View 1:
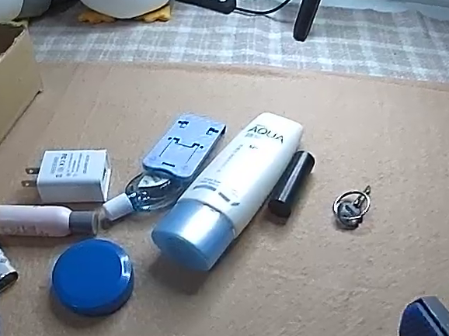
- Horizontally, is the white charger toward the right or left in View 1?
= left
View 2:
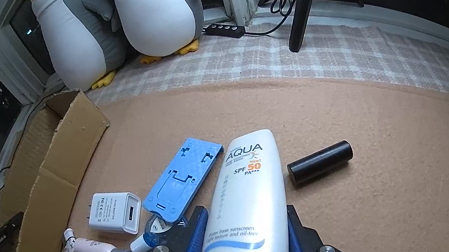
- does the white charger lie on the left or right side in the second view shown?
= left
